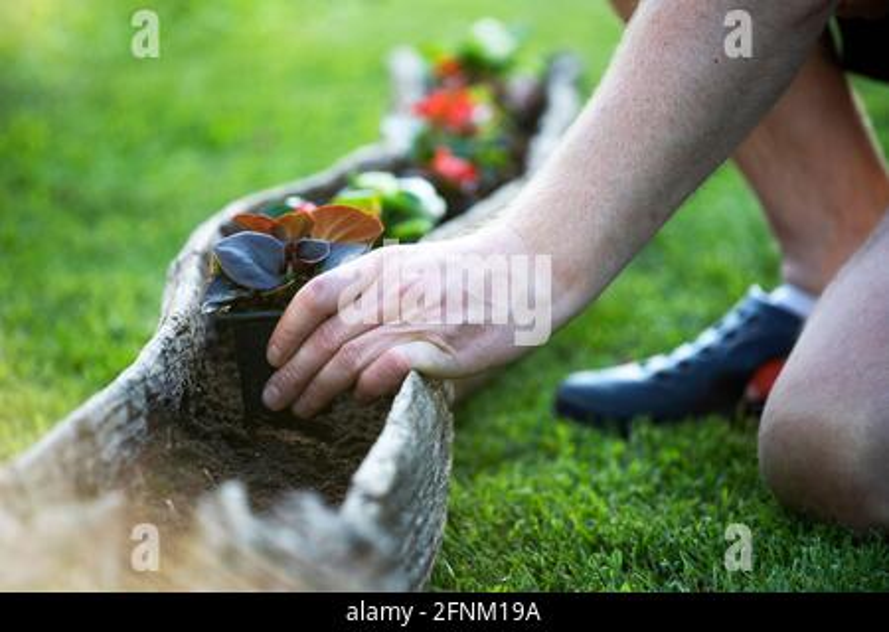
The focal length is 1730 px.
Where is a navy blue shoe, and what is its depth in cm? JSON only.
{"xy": [690, 372], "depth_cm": 140.0}
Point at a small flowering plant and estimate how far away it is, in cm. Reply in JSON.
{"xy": [285, 253], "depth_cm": 111.1}
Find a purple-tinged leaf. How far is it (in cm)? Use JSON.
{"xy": [251, 259], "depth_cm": 108.9}
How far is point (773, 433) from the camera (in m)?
1.14
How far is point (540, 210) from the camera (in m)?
1.04
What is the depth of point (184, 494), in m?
1.05
